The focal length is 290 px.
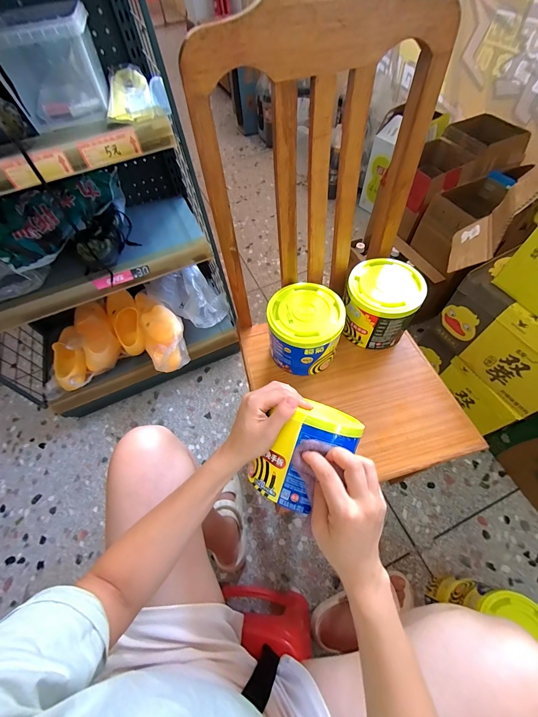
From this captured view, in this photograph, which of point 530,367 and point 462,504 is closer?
point 530,367

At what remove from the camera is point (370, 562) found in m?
0.301

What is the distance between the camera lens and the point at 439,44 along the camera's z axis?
13.35 inches

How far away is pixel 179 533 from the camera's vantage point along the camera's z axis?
0.360m

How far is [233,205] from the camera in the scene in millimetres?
1566

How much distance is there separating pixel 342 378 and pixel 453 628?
38.2 cm

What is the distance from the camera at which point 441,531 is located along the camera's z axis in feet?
2.578

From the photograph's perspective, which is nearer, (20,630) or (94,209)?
(20,630)

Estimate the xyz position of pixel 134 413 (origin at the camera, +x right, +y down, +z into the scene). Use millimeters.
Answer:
(-458, 187, 986)

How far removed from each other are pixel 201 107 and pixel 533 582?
119.2 cm

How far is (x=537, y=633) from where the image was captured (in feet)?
1.655

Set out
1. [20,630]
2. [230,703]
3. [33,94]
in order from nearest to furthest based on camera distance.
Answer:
[20,630], [230,703], [33,94]

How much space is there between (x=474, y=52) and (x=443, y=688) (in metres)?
1.702

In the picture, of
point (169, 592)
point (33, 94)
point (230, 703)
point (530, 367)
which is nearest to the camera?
point (230, 703)

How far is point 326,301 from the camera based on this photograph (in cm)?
51.3

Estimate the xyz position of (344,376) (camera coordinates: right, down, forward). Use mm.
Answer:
(150, 35, 571)

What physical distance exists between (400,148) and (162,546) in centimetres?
63.7

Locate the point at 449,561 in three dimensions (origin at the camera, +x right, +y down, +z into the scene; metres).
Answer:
(0.472, 0.530, 0.755)

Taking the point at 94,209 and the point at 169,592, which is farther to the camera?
the point at 94,209

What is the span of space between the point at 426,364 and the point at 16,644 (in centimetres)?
64.7

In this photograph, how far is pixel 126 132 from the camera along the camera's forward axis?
487 mm

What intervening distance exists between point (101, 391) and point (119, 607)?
0.683 metres

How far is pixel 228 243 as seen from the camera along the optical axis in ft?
1.515
